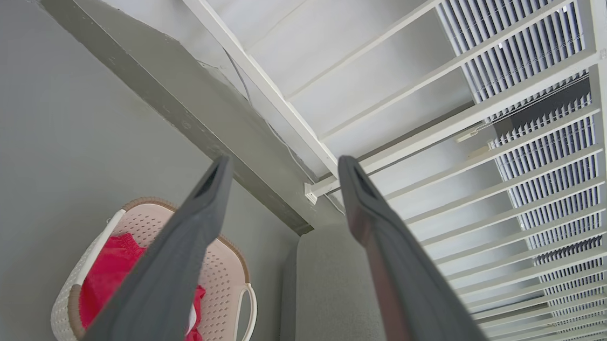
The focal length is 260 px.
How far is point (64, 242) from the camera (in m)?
0.42
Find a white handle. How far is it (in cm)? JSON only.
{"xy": [114, 221], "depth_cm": 34.9}
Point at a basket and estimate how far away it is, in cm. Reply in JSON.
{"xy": [143, 216], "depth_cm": 45.6}
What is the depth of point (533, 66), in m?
0.73
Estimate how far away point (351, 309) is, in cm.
55.3
